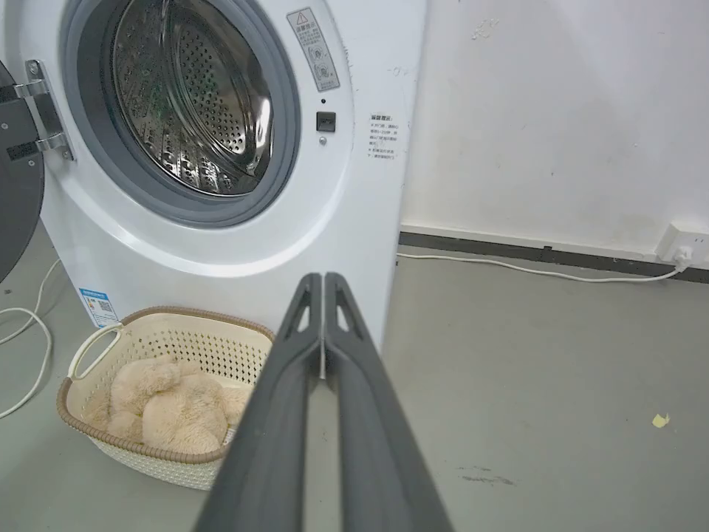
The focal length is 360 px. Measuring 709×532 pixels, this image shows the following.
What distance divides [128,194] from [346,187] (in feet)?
1.17

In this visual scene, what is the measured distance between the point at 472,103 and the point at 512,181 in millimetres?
222

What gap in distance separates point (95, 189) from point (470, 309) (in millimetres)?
806

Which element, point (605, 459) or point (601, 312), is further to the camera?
point (601, 312)

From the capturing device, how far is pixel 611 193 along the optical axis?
92.7 cm

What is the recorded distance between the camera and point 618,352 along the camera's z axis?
0.81 meters

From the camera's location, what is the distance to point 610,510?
0.55 metres

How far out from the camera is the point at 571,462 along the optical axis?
61.2 cm

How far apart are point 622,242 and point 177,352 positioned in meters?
1.09

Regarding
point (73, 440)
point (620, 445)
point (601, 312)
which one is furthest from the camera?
point (601, 312)

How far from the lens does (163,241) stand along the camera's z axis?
0.57 m

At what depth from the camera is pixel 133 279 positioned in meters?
0.61

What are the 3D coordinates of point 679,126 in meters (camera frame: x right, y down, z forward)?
(0.695, -0.299, 0.823)

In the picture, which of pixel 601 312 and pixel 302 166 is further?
pixel 601 312

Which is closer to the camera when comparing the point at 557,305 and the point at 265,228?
the point at 265,228

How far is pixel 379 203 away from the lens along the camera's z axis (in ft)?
1.45

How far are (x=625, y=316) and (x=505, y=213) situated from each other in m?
0.36

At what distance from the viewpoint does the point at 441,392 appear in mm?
705

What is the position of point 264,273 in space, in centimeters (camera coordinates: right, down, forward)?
(-13.6, 1.1, 54.1)

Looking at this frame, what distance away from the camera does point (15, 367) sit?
26.37 inches

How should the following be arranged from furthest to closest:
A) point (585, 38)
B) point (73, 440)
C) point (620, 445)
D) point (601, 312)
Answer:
point (601, 312)
point (585, 38)
point (620, 445)
point (73, 440)

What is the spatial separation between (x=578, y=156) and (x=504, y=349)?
1.592 ft

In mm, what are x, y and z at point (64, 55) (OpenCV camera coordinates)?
(-378, -276, 424)
